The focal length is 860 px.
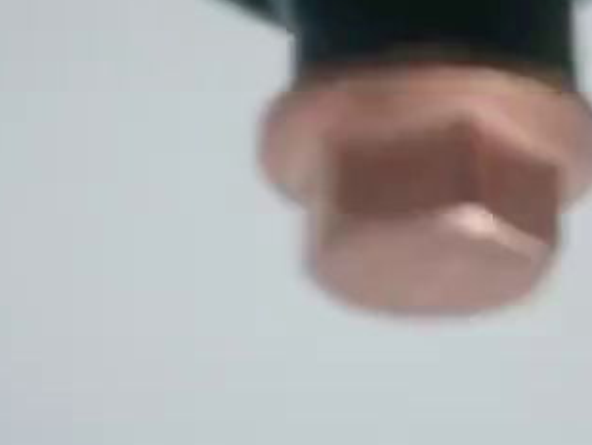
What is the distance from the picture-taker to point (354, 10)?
10.3cm

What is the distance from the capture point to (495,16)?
9.8 centimetres

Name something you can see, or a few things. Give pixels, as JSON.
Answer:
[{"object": "sleeved bolt", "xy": [428, 174]}]

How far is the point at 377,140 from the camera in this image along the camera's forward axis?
10.3 centimetres

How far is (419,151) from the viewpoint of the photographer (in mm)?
100

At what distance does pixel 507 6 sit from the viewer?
9.9cm
